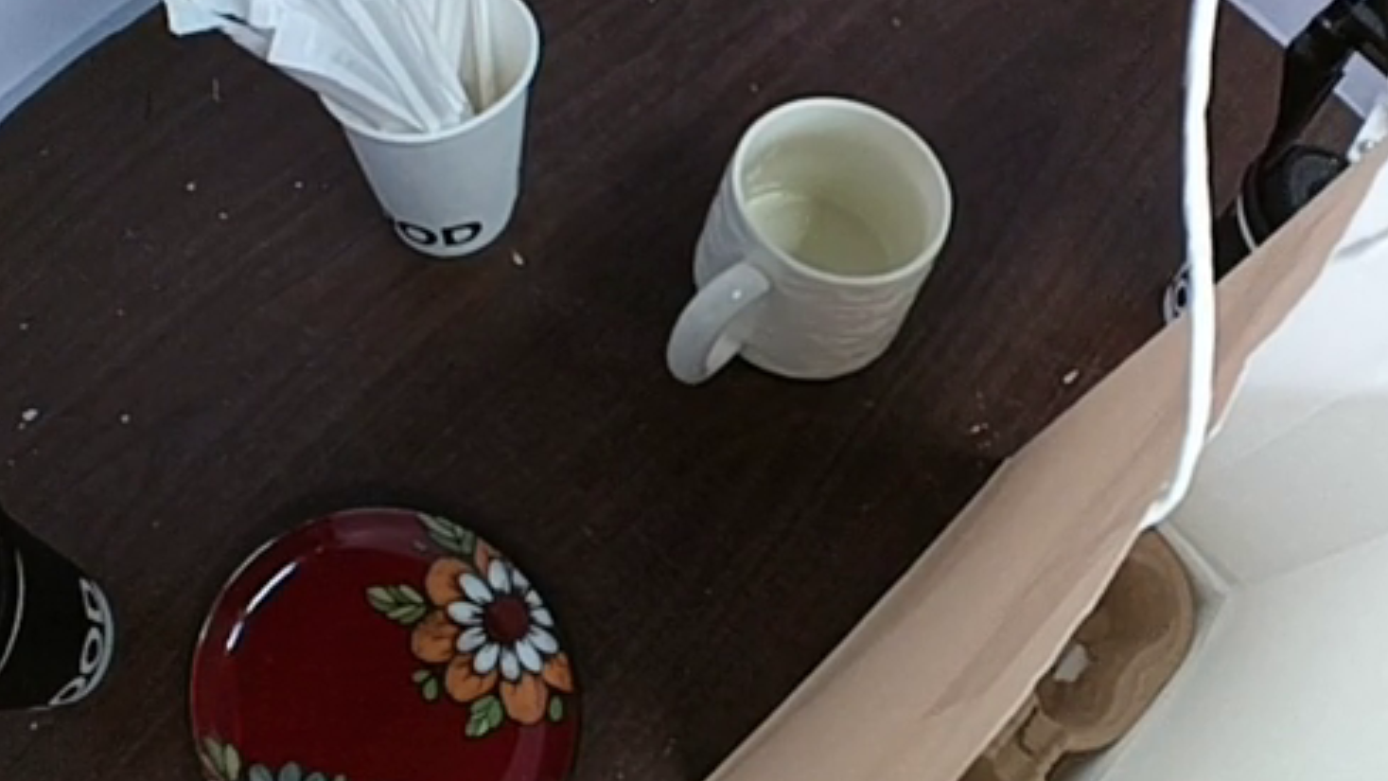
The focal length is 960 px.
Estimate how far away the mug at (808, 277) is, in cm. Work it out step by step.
True size ≈ 12.0 cm
Endpoints: (773, 369), (872, 109)
Apparent size = √((872 - 773)² + (369 - 109)²) = 278 px
Depth = focal length · true size / apparent size = 960 · 12.0 / 278 = 41.4 cm
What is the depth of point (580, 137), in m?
0.463
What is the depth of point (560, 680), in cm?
34.4
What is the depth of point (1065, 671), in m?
0.384
